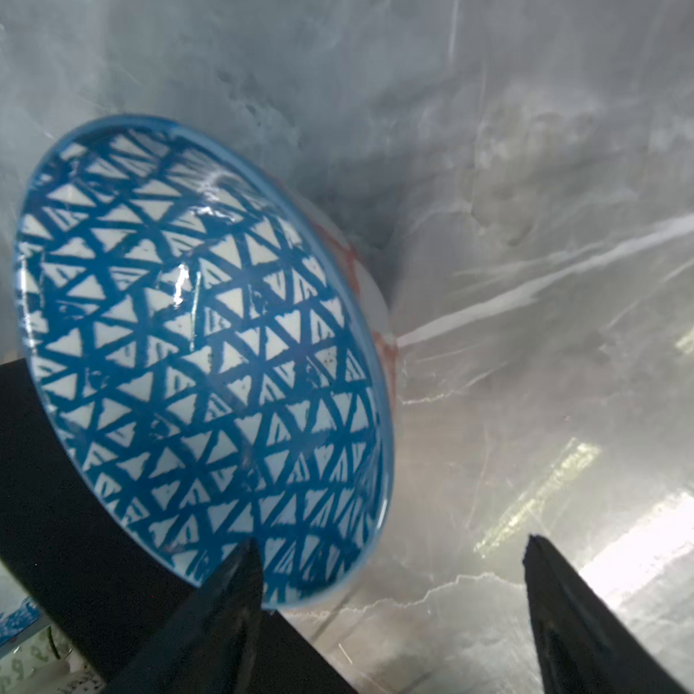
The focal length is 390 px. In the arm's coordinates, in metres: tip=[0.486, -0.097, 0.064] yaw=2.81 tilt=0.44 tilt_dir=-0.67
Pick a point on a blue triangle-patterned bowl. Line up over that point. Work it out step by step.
Blue triangle-patterned bowl: pixel (197, 358)
Where the gripper would land: (446, 444)
Error right in the picture ≈ -0.090 m
Error up in the picture ≈ 0.023 m
Picture right, in the arm's axes = (cos(yaw), sin(yaw)) = (cos(2.81), sin(2.81)) = (-0.946, 0.326)
Picture up, in the arm's axes = (-sin(yaw), cos(yaw)) = (-0.326, -0.946)
Move = error right * picture right + error up * picture up = -0.090 * (-0.946, 0.326) + 0.023 * (-0.326, -0.946) = (0.078, -0.051) m
Goal = tip + move = (0.486, -0.097) + (0.078, -0.051) = (0.564, -0.148) m
Distance to move = sqrt(0.078^2 + (-0.051)^2) = 0.093 m
Lined up already (within 0.02 m)? 0.093 >= 0.02, so no
